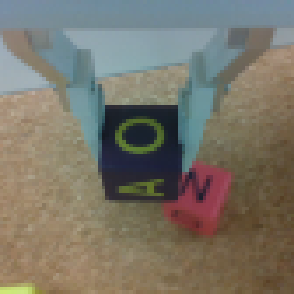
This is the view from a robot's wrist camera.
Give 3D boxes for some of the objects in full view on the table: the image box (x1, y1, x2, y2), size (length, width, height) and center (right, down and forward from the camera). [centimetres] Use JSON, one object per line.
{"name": "red letter cube", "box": [164, 161, 231, 234], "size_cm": [3.6, 3.4, 3.6], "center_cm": [3.4, 3.4, 24.2]}

